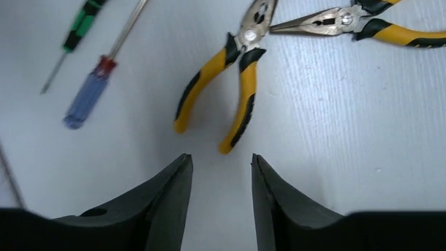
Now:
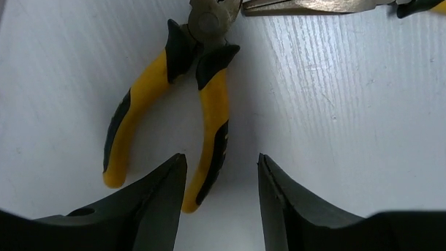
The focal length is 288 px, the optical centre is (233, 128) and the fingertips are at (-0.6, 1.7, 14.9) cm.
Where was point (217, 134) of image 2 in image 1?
[248, 100]
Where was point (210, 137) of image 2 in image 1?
[243, 101]
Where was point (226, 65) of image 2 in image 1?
[257, 59]
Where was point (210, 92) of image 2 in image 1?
[246, 74]
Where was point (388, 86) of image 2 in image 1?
[353, 82]
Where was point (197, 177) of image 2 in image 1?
[233, 126]
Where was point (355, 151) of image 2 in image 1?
[334, 124]
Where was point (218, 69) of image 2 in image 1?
[252, 61]
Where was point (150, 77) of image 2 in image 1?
[215, 61]
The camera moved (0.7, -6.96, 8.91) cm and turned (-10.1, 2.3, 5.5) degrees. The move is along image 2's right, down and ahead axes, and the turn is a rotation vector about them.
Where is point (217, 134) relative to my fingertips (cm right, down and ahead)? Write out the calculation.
Same point in image 1: (248, 100)
Lens distortion: small
Corrected for the turn = (248, 100) rotated by (10.1, -2.3, -5.5) degrees = (231, 47)
Parallax in y = 47 − 134 = -87 px
Pixels from centre = 47 − 128 = -81 px
Depth = (focal length × move down − pixels from centre × move ahead) / parallax = (288 × (-6.96) − (-81) × 8.91) / (-87) = (-2004.48 − (-721.71)) / (-87) = -1282.77 / (-87) = 14.7 cm
Right of the camera = (x − centre x) × depth / focal length = (217 − 233) × 14.7 / 288 = -0.8 cm
Down from the camera = (y − centre y) × depth / focal length = (134 − 128) × 14.7 / 288 = 0.3 cm
From the fingertips = (right, down, depth) − fingertips = (-0.8, 0.3, 14.7) − (-0.6, 1.7, 14.9) = (-0.2, -1.4, -0.2) cm
Would closing now pinch that exact spot? maybe
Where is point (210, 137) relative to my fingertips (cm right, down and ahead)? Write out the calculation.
Same point in image 1: (243, 101)
Lens distortion: small
Corrected for the turn = (243, 101) rotated by (10.1, -2.3, -5.5) degrees = (226, 48)
Parallax in y = 48 − 137 = -89 px
Pixels from centre = 48 − 128 = -80 px
Depth = (focal length × move down − pixels from centre × move ahead) / parallax = (288 × (-6.96) − (-80) × 8.91) / (-89) = (-2004.48 − (-712.8)) / (-89) = -1291.68 / (-89) = 14.5 cm
Right of the camera = (x − centre x) × depth / focal length = (210 − 233) × 14.5 / 288 = -1.2 cm
Down from the camera = (y − centre y) × depth / focal length = (137 − 128) × 14.5 / 288 = 0.5 cm
From the fingertips = (right, down, depth) − fingertips = (-1.2, 0.5, 14.5) − (-0.6, 1.7, 14.9) = (-0.6, -1.2, -0.4) cm
Would closing now pinch that exact spot? maybe
